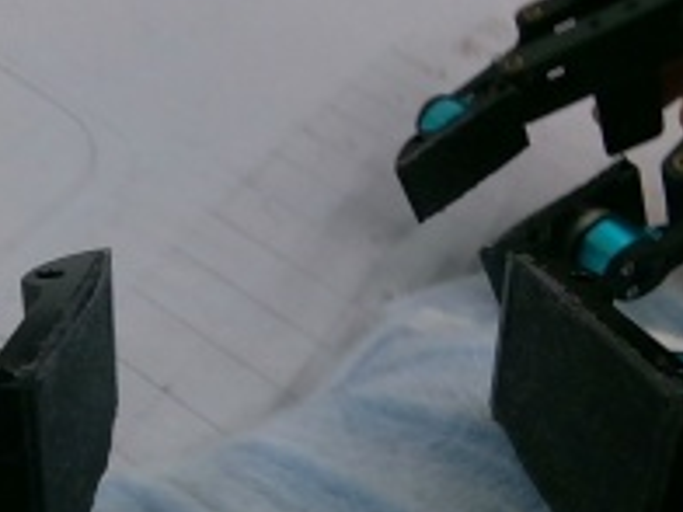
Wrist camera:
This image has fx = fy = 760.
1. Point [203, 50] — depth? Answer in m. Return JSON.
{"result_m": 0.276}
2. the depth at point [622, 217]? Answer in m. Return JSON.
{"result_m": 0.186}
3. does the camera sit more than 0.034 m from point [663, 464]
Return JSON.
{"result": true}
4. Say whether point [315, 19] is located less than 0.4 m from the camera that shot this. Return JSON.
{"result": true}
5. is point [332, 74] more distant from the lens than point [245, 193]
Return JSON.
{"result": true}
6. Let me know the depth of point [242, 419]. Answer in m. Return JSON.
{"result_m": 0.179}
